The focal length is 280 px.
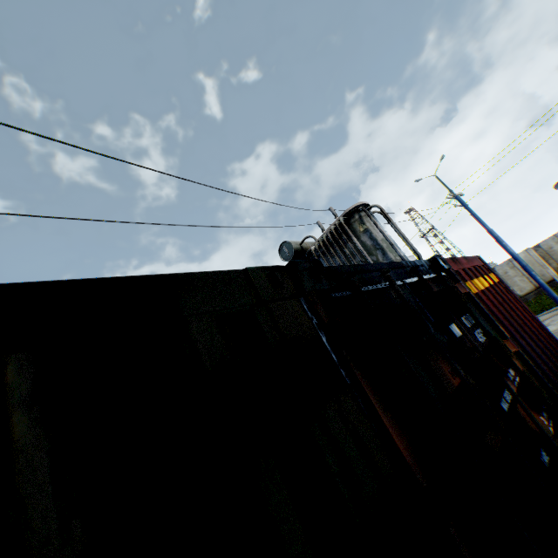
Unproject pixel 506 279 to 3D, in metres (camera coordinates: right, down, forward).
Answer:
(18.42, 0.04, 22.62)

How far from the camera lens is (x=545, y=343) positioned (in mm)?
3926

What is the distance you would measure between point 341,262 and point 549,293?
13002 mm

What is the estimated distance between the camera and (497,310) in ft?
11.8

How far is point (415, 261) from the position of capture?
286cm

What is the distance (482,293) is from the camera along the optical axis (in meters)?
3.70

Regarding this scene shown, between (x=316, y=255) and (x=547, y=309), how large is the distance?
1506 centimetres

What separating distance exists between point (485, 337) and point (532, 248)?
29117 millimetres

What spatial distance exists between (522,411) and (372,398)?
177 cm

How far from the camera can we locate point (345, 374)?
120cm

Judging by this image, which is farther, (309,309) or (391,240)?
(391,240)

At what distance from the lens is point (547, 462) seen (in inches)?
72.2

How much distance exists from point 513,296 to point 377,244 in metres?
4.07

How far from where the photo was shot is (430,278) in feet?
9.00

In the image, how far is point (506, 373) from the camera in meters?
2.38

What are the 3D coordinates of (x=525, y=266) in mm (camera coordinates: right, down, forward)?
(12959, -665, 14680)

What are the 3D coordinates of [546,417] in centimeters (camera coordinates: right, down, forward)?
(220, 114, 230)

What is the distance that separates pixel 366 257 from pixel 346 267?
6.45m

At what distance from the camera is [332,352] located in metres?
1.24
